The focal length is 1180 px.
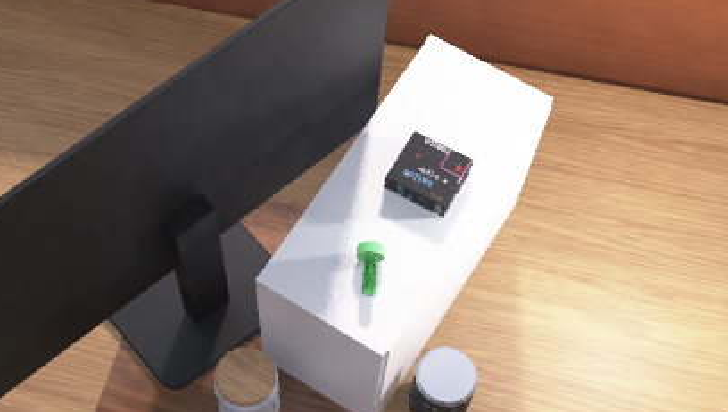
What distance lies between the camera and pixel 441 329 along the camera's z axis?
1543 millimetres

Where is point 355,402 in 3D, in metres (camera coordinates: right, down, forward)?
(-0.009, 0.239, 1.439)

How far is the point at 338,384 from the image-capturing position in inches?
55.94

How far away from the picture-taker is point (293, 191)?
63.87 inches

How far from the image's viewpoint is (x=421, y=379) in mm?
1396

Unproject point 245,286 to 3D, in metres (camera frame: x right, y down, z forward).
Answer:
(-0.155, 0.105, 1.545)

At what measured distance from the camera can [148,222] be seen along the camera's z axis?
4.148ft

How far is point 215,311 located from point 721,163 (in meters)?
0.719

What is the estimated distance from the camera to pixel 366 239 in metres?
1.309

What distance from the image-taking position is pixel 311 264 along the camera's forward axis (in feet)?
4.241

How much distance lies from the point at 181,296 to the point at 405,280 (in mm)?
377

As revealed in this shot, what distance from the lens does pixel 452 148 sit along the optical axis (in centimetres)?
136.4

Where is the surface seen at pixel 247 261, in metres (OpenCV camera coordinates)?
(-0.154, 0.073, 1.561)

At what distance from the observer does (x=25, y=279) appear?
45.73 inches
